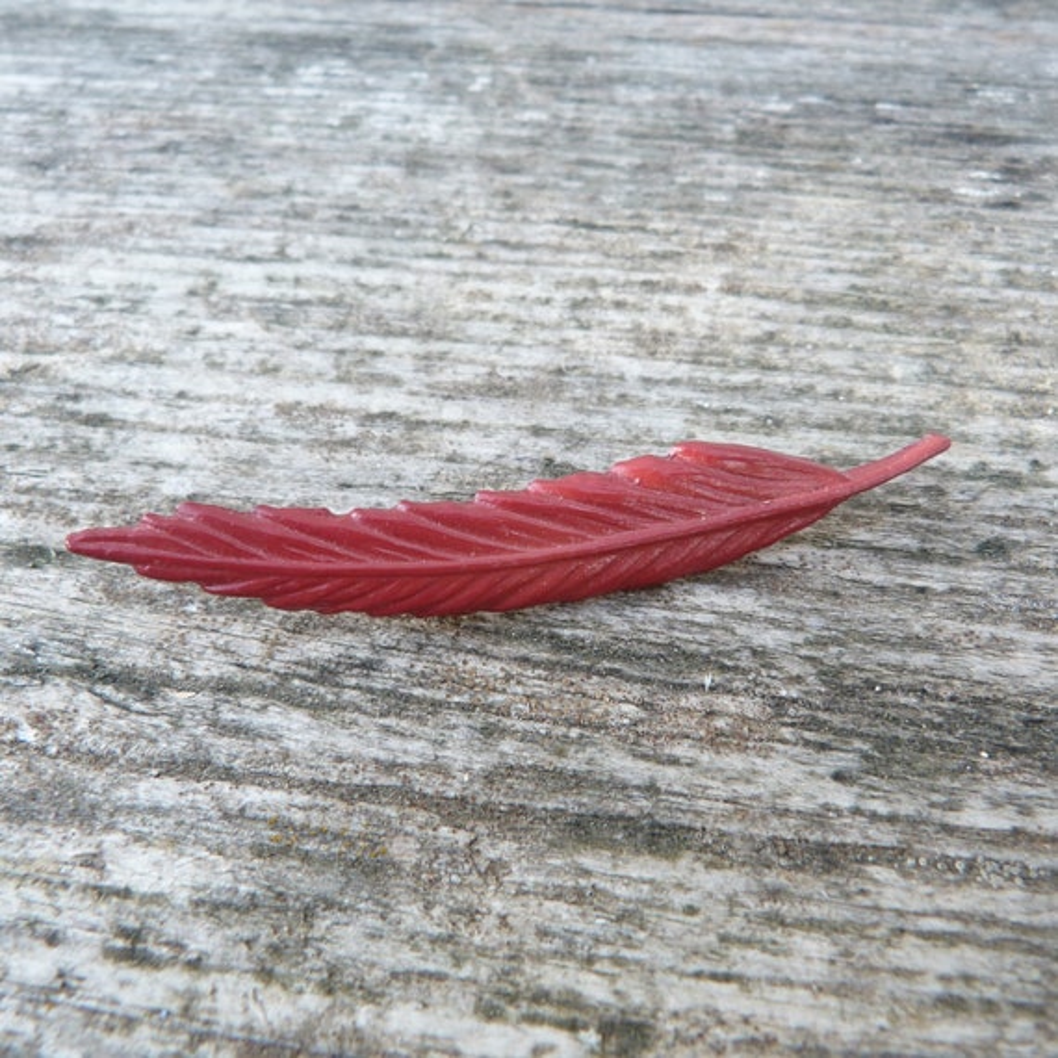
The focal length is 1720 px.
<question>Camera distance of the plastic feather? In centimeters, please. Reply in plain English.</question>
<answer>Looking through the camera, the plastic feather is about 10.4 centimeters away.</answer>
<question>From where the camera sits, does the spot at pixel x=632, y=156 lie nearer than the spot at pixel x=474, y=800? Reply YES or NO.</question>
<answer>NO</answer>
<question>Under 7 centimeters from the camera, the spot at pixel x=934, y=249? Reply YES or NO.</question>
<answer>NO</answer>
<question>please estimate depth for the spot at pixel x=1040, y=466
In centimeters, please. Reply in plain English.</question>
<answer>From the look of it, the spot at pixel x=1040, y=466 is 11.0 centimeters from the camera.</answer>
